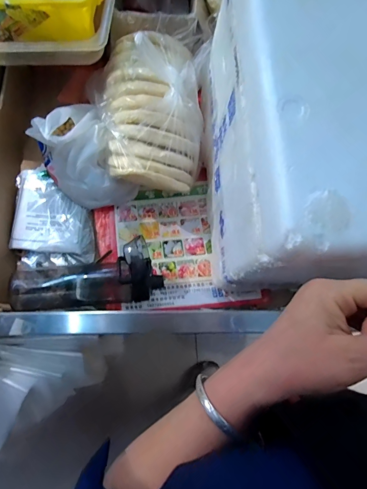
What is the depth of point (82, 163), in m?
0.546
